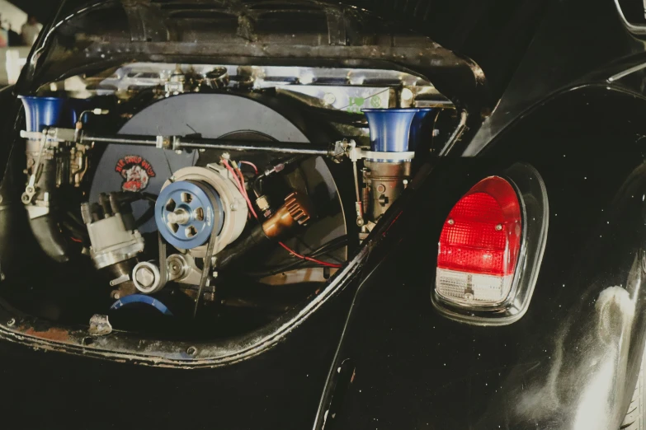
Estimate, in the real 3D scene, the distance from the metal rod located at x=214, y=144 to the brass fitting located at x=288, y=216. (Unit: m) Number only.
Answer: 0.17
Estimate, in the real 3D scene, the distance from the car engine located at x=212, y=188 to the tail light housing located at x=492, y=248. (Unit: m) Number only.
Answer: 0.52
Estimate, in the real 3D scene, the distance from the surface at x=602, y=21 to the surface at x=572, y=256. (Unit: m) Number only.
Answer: 0.35
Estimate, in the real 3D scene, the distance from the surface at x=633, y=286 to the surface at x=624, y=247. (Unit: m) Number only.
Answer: 0.05
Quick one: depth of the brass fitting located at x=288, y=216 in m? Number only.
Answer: 1.56
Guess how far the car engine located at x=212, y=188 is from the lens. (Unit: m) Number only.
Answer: 1.53
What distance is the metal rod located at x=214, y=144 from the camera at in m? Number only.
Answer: 1.56
